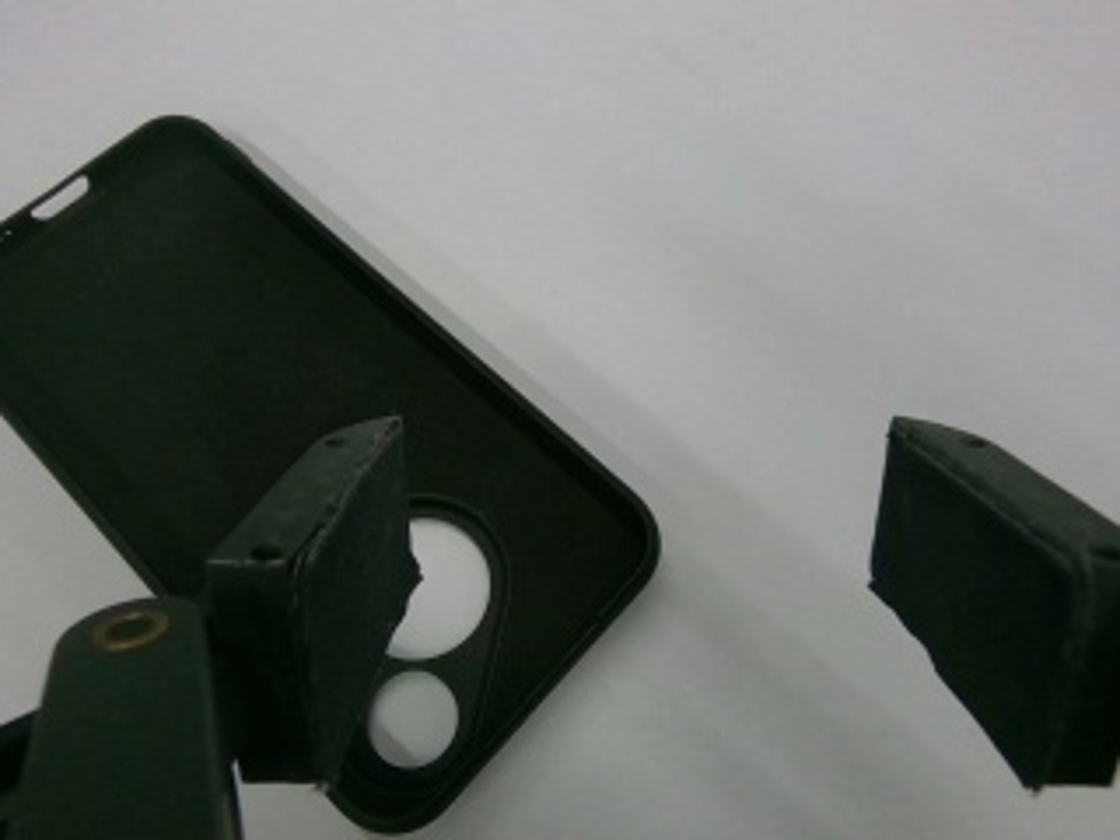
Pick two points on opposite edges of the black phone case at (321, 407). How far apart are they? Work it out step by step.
Physical size: about 8.0 cm
Edge pixels: (149, 580), (419, 310)
Size in the image = sqrt((419 - 149)^2 + (580 - 310)^2) = 382 px
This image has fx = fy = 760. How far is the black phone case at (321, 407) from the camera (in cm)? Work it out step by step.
Depth = focal length * physical size / size in the image = 760 * 8.0 / 382 = 15.9 cm
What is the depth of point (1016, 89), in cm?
21.0
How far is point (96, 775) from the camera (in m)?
0.051
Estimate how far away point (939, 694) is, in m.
0.152
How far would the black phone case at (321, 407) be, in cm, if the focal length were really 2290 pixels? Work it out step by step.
Depth = focal length * physical size / size in the image = 2290 * 8.0 / 382 = 48.0 cm
